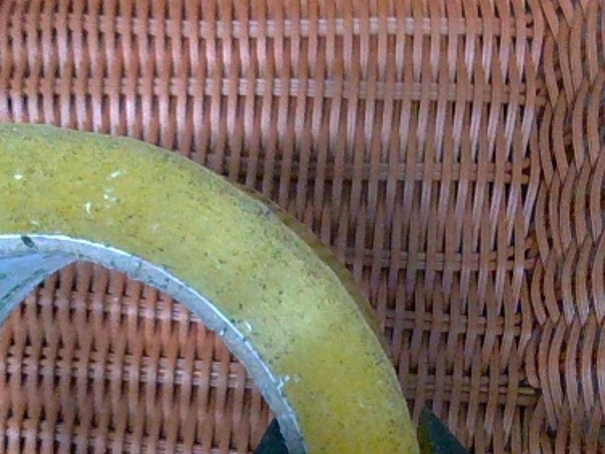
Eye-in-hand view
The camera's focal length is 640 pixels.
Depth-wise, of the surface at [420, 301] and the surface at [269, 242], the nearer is the surface at [269, 242].
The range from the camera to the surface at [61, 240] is 81 mm.
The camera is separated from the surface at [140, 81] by 201 mm.
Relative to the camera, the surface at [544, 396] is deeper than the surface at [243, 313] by 93 mm.
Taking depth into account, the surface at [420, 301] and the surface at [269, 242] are 111 mm apart.
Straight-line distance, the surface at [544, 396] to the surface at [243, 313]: 124 mm.
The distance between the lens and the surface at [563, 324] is 172 mm.
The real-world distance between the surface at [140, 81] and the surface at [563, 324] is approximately 143 mm.
